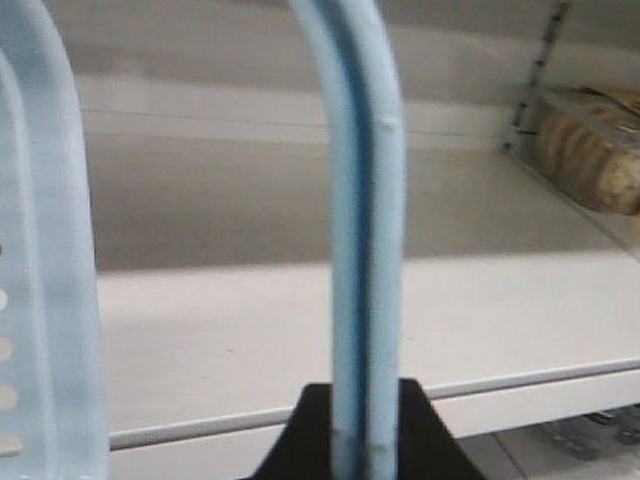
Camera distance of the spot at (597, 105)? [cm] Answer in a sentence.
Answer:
The distance between the lens and the spot at (597, 105) is 75.6 cm.
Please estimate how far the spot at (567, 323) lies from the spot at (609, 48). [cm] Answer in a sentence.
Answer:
distance from the spot at (567, 323) to the spot at (609, 48) is roughly 39.9 cm
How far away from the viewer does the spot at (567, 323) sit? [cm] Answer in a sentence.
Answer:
The distance from the camera to the spot at (567, 323) is 55.6 cm.
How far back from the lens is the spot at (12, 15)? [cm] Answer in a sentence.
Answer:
The spot at (12, 15) has a depth from the camera of 24.1 cm.
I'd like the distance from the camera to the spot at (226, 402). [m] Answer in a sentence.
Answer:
The camera is separated from the spot at (226, 402) by 0.410 m.
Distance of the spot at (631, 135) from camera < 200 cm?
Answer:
Yes.
